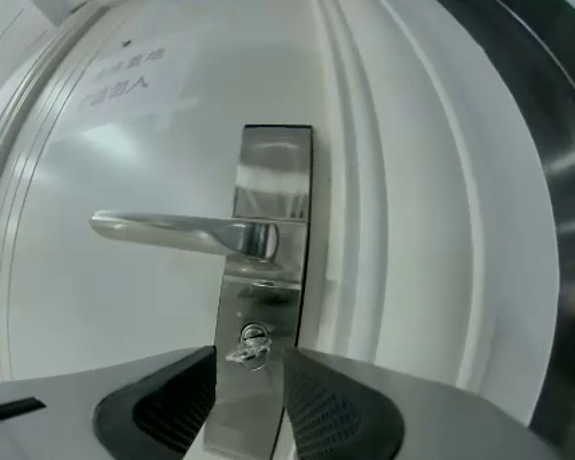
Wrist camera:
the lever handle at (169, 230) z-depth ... 10.4cm
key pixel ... (249, 347)
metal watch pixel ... not in the image
